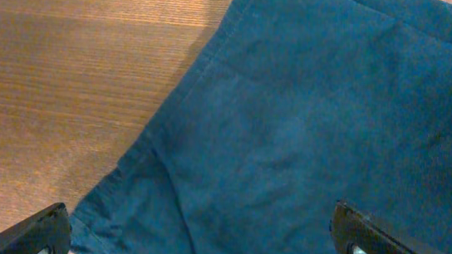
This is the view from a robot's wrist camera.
To line the gripper up with the navy cloth seen at 311,115, it needs to move eighty-seven millimetres right.
The navy cloth seen at 311,115 sits two hundred thirteen millimetres from the camera.
